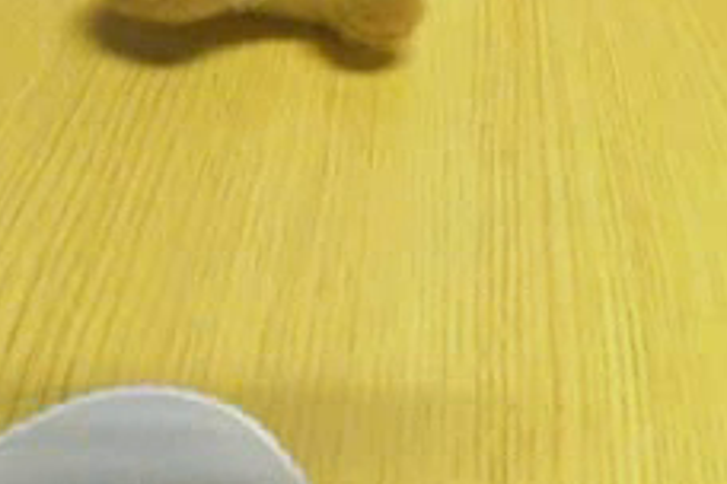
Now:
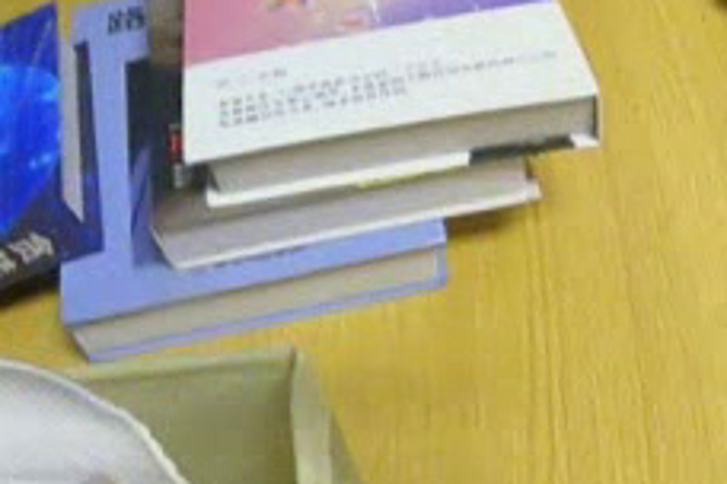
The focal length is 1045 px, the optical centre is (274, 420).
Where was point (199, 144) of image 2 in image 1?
out of view
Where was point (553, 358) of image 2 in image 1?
out of view
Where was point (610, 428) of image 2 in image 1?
out of view
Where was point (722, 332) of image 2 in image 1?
out of view
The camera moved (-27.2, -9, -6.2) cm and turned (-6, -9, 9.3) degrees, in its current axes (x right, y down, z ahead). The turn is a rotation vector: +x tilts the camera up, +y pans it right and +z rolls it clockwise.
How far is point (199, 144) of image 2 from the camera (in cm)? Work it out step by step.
Same point in image 1: out of view, so can't triangulate
Depth by eye ≈ 38.3 cm
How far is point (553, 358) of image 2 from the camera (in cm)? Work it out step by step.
Same point in image 1: out of view, so can't triangulate
Depth by eye ≈ 41.6 cm
